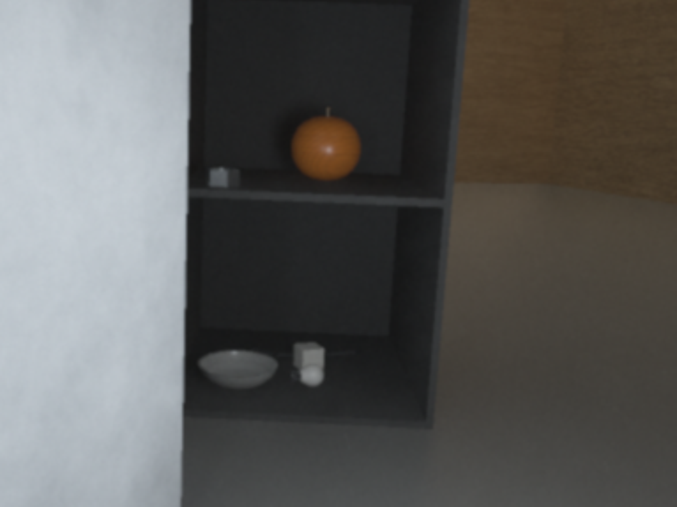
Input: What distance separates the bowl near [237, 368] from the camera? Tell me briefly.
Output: Looks like 88.0 centimeters.
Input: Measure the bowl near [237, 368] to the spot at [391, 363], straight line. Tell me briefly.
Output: About 20.8 centimeters, straight-line.
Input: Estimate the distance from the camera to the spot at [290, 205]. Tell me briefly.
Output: About 103.2 centimeters from the camera.
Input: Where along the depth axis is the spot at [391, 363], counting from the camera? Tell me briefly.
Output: The spot at [391, 363] sits about 96.1 centimeters away.
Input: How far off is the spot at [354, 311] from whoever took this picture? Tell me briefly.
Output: It's roughly 106.7 centimeters from the lens.
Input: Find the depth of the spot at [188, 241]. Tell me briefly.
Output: Roughly 88.0 centimeters.
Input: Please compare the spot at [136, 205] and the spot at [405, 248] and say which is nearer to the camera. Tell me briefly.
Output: It's the spot at [136, 205].
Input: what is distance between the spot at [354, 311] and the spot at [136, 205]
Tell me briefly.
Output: About 65.5 centimeters, straight-line.
